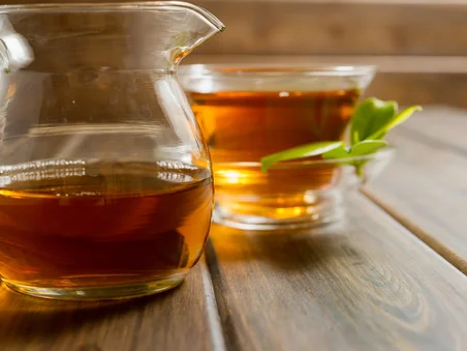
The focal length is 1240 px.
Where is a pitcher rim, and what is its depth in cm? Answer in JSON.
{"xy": [102, 7], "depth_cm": 40.9}
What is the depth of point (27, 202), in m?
0.41
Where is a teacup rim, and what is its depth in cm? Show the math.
Position in the image: (273, 70)
Edges: (178, 70), (376, 68)
Apparent size = sqrt((376 - 178)^2 + (70 - 68)^2) = 198 px
Real size ≈ 8.8 cm
Depth = focal length * real size / apparent size = 1240 * 8.8 / 198 = 55.1 cm
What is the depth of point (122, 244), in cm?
40.7
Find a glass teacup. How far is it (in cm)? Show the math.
Position in the image: (272, 128)
Edges: (224, 66), (334, 217)
Apparent size = sqrt((334 - 224)^2 + (217 - 66)^2) = 187 px
Real size ≈ 8.2 cm
Depth = focal length * real size / apparent size = 1240 * 8.2 / 187 = 54.4 cm
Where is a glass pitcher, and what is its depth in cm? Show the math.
Position in the image: (76, 151)
Edges: (39, 294), (114, 5)
Apparent size = sqrt((114 - 39)^2 + (294 - 5)^2) = 299 px
Real size ≈ 10.1 cm
Depth = focal length * real size / apparent size = 1240 * 10.1 / 299 = 41.9 cm
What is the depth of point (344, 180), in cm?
55.1
